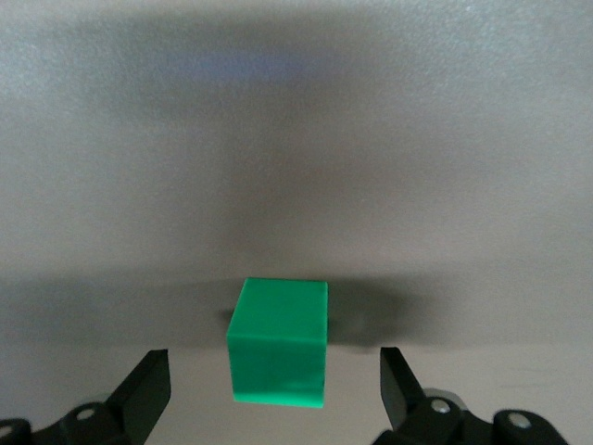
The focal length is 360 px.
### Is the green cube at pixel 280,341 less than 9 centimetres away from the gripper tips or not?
Yes

